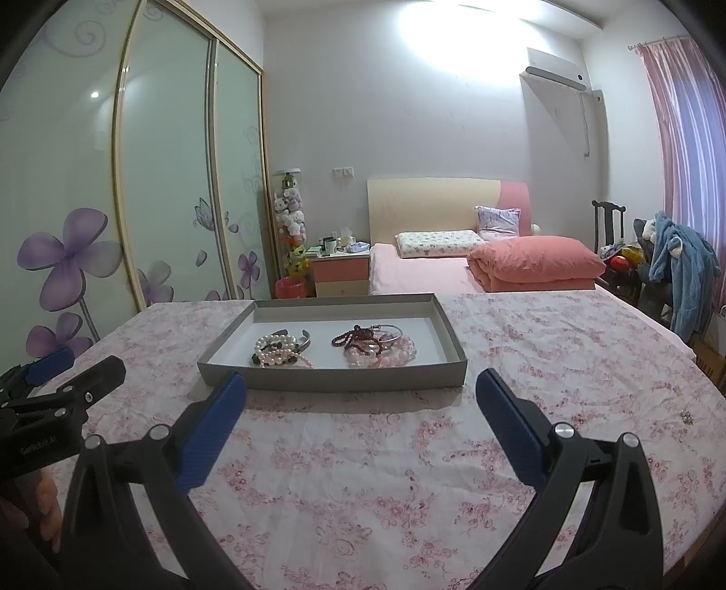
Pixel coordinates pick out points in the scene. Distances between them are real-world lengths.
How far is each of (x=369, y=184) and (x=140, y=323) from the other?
203.2 centimetres

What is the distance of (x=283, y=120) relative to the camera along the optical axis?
203.8 cm

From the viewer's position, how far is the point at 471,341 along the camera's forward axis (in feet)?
1.230

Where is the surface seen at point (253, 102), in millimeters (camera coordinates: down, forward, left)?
(-1631, 1806, 916)

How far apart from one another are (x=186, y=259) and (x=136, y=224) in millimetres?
398

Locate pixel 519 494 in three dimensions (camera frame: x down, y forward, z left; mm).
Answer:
(156, 151, -123)

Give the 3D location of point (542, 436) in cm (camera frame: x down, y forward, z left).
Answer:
(4.1, 6.1, -5.2)

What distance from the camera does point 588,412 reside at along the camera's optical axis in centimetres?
20.6

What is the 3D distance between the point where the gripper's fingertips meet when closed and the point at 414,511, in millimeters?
131

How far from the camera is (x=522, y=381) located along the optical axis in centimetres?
27.8

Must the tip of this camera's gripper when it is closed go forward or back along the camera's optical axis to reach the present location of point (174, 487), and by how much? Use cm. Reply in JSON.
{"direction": "back", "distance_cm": 8.7}

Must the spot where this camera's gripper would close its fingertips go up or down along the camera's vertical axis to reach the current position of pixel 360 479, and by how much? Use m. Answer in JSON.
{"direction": "down", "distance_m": 0.112}

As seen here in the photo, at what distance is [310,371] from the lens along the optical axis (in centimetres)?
28.6

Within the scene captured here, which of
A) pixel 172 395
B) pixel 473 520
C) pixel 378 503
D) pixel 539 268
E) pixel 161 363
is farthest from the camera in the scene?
pixel 539 268

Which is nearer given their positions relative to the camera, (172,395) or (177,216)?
(172,395)

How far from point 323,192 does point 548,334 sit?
7.250 ft

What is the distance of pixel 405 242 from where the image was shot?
1989 mm

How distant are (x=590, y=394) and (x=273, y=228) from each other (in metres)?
2.486

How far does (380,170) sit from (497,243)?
126.0 centimetres

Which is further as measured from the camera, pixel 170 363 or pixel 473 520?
pixel 170 363

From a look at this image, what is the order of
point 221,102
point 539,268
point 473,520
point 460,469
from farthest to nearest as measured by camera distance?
1. point 221,102
2. point 539,268
3. point 460,469
4. point 473,520

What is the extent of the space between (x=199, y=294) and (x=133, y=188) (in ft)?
2.338

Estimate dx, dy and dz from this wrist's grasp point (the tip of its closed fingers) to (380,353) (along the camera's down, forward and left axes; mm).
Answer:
(39, 233, -23)

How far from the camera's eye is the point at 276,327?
45.4cm

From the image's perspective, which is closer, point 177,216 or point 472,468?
point 472,468

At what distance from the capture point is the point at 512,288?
1181 millimetres

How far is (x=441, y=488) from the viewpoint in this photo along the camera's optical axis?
17.5 cm
